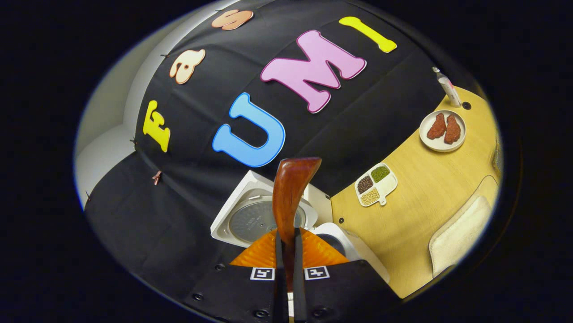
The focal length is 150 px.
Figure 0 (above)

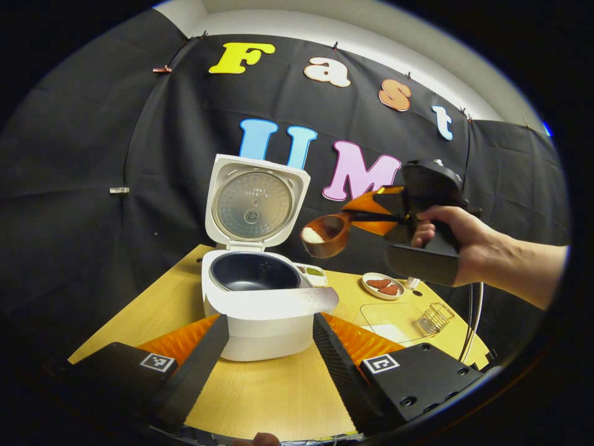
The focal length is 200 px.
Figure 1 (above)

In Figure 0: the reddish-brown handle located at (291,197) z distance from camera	4.0 in
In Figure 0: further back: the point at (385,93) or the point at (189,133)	The point at (189,133)
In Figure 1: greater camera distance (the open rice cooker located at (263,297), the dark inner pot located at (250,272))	The dark inner pot
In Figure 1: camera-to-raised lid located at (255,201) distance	18.1 in
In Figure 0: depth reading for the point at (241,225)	12.0 in
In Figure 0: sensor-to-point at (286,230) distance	4.2 in
